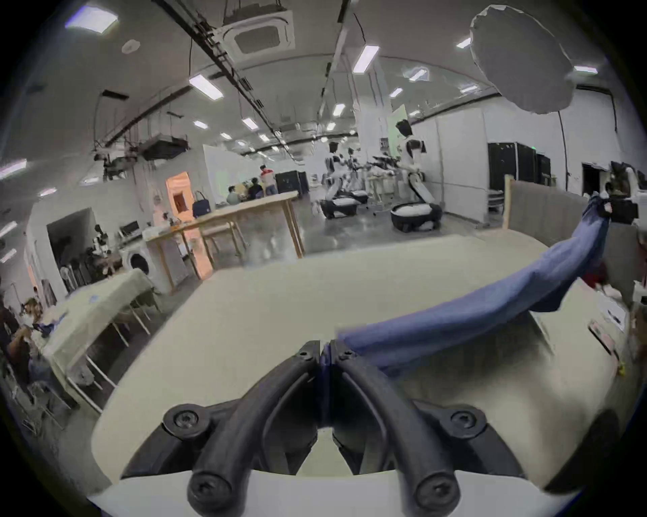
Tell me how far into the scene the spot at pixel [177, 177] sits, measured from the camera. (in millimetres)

5148 mm

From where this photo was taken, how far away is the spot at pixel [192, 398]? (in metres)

0.312 m

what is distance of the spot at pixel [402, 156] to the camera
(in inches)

84.8 in

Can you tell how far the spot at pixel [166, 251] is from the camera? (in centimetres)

181.9 cm

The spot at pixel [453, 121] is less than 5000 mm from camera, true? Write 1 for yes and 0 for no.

1

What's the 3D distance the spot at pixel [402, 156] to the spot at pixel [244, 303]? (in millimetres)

2506 mm

